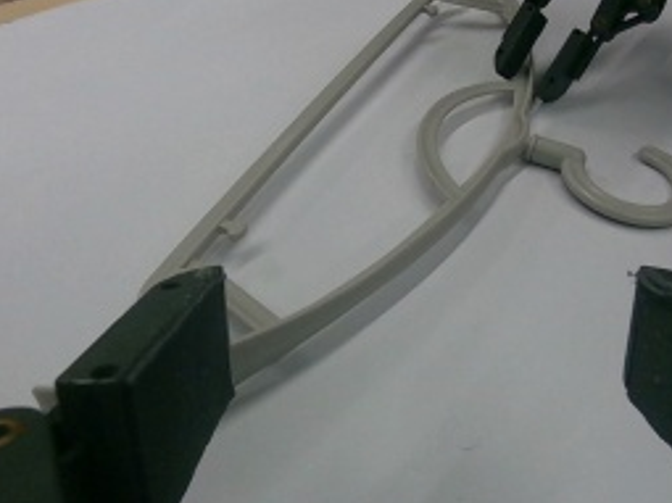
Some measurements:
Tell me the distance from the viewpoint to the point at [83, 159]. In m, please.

Relative to the camera, the point at [83, 159] sits at a depth of 0.295 m.

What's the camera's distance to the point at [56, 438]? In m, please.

Along the camera's viewing axis, the point at [56, 438] is 0.069 m out.

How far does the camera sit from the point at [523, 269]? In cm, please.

Relative to the camera, the point at [523, 269] sits at a depth of 23.2 cm.

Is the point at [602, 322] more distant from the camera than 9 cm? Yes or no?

Yes

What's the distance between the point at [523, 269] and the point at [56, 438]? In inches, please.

The distance of the point at [523, 269] from the point at [56, 438] is about 7.8 in.

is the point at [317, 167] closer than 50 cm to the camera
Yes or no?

Yes

